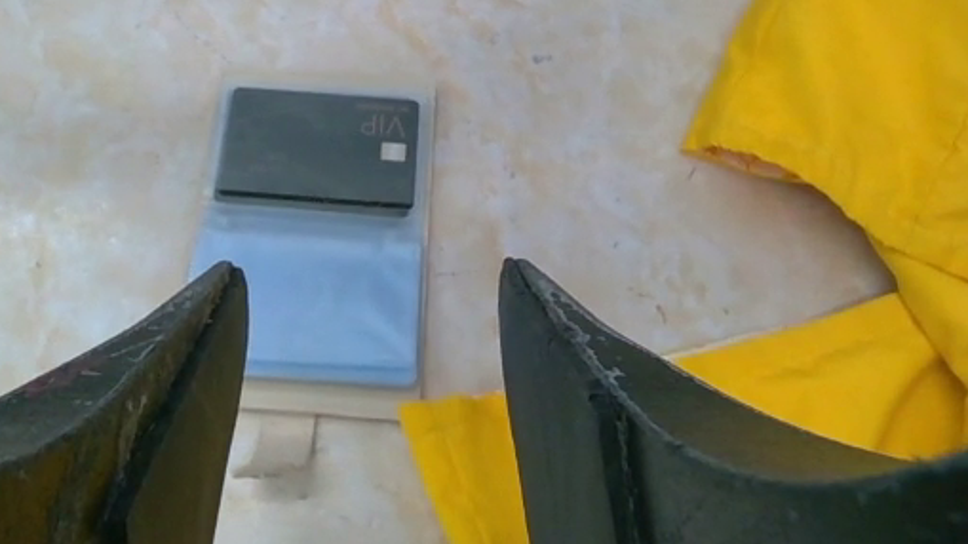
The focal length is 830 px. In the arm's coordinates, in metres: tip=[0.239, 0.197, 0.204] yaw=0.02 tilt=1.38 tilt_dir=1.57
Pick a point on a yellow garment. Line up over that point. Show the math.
Yellow garment: at (955, 82)
Going straight down, the gripper lands at: (340, 465)
Offset right in the image ≈ 0.252 m
Offset up in the image ≈ 0.143 m
Image right, in the arm's axes = (cos(yaw), sin(yaw)) = (cos(0.02), sin(0.02)) = (1.000, 0.020)
Image up, in the arm's axes = (-sin(yaw), cos(yaw)) = (-0.020, 1.000)
Move = offset right * image right + offset up * image up = 0.252 * (1.000, 0.020) + 0.143 * (-0.020, 1.000) = (0.249, 0.148) m
New position = tip + move = (0.239, 0.197) + (0.249, 0.148) = (0.488, 0.345) m
Length of the move = sqrt(0.249^2 + 0.148^2) = 0.290 m
Lined up before moving (within 0.02 m)? 0.290 >= 0.02, so no
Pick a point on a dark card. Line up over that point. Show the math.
Dark card: at (318, 149)
Going straight down, the gripper lands at: (340, 465)
Offset right in the image ≈ -0.013 m
Offset up in the image ≈ 0.132 m
Image right, in the arm's axes = (cos(yaw), sin(yaw)) = (cos(0.02), sin(0.02)) = (1.000, 0.020)
Image up, in the arm's axes = (-sin(yaw), cos(yaw)) = (-0.020, 1.000)
Move = offset right * image right + offset up * image up = -0.013 * (1.000, 0.020) + 0.132 * (-0.020, 1.000) = (-0.016, 0.132) m
New position = tip + move = (0.239, 0.197) + (-0.016, 0.132) = (0.223, 0.329) m
Length of the move = sqrt((-0.016)^2 + 0.132^2) = 0.133 m
Lined up before moving (within 0.02 m)? 0.133 >= 0.02, so no
